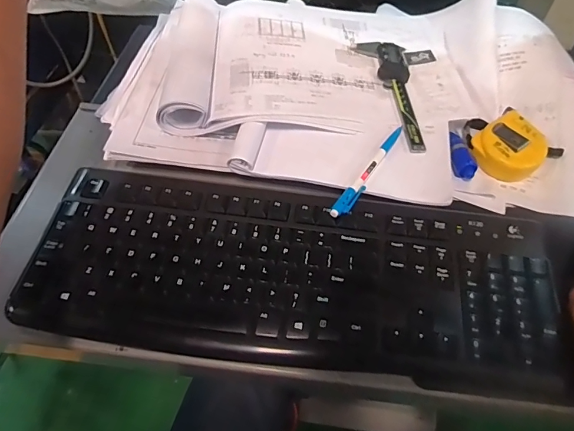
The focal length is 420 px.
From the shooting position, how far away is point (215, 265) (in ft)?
1.16

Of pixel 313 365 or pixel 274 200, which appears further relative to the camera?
pixel 274 200

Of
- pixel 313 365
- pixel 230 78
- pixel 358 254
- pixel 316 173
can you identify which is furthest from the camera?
pixel 230 78

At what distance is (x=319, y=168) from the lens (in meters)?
0.40

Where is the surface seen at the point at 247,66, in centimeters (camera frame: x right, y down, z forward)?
(-4.3, -16.4, 45.4)

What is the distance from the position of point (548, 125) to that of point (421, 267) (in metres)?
0.24

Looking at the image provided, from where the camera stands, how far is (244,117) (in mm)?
415

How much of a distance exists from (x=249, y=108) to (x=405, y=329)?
252mm

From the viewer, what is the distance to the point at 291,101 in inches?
16.82

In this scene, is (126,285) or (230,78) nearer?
(126,285)

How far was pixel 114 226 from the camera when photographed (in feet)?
1.24

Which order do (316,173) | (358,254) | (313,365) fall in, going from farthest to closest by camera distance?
(316,173), (358,254), (313,365)

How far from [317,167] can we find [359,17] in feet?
0.89

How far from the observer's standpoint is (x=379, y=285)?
1.122ft

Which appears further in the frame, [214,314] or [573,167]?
[573,167]

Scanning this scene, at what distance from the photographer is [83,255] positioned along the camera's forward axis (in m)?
0.36

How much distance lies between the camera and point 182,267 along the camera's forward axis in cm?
35.5

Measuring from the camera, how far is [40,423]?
4.417ft

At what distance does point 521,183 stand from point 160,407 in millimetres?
1065

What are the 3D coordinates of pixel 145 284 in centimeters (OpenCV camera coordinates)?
(-11.4, 5.5, 35.1)

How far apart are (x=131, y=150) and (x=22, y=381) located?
1279 mm

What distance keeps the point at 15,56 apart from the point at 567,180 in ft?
1.64

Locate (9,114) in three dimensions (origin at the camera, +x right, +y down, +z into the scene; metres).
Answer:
(-0.202, -0.074, 0.315)
